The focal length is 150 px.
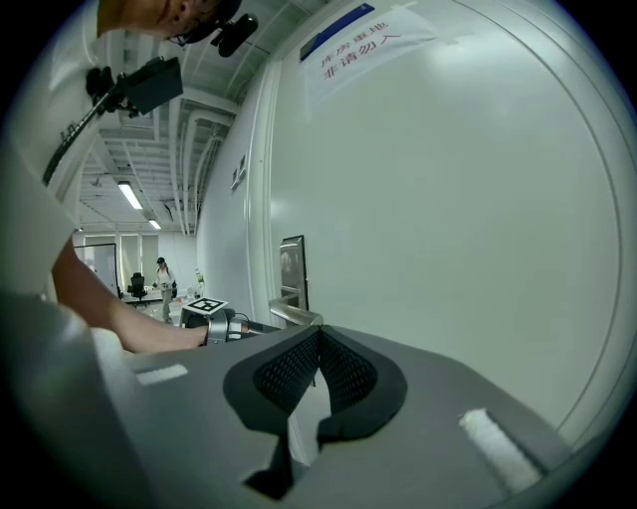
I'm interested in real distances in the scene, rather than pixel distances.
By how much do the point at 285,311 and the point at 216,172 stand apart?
1.501 m

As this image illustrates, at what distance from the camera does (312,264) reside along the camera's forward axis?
26.3 cm

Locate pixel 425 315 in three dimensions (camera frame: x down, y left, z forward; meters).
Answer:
(0.069, -0.116, 0.137)

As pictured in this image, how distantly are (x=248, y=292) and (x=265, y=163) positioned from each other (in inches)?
16.63

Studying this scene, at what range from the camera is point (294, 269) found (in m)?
0.288

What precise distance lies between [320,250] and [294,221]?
92 mm

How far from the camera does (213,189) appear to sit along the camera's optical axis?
1148mm

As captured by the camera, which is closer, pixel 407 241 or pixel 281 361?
pixel 281 361

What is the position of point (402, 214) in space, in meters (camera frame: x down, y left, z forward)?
(-0.043, -0.094, 0.153)

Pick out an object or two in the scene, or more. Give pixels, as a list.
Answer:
- person [161, 278]
- printed sign [364, 35]

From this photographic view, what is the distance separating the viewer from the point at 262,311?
0.384 m

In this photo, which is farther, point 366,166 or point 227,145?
point 227,145

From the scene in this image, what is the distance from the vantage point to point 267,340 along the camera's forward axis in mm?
78

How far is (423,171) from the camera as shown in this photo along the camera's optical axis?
0.429 feet

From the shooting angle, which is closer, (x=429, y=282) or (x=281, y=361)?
(x=281, y=361)

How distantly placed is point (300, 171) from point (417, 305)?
29.7 centimetres

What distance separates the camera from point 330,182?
0.224 meters

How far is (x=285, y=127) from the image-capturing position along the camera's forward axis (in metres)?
0.316
